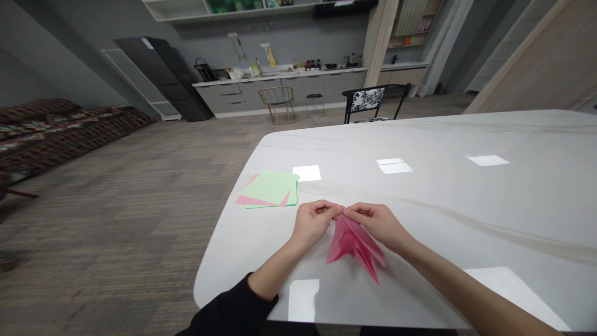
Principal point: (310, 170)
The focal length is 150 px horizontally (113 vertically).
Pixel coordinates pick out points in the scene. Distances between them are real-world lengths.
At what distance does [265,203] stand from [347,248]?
0.250m

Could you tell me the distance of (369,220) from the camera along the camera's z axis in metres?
0.253

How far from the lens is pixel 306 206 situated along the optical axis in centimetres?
28.5

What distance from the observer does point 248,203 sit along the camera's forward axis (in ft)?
1.401

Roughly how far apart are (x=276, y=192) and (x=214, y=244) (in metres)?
0.206

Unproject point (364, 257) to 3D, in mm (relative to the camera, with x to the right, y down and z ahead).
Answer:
(99, 211, 269)

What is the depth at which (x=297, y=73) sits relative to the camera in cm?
273.2

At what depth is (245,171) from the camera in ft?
1.849

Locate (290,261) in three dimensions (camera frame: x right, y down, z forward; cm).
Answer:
(-2.9, 18.8, 22.7)

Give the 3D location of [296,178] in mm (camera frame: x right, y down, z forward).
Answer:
(-44, 39, 494)

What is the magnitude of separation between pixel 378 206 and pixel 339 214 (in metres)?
0.076

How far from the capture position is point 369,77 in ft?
8.793

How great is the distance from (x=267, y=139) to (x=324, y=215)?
0.602 metres

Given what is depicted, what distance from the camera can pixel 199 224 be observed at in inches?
43.93

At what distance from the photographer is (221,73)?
9.502 feet

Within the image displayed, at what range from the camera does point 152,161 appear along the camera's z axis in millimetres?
2004
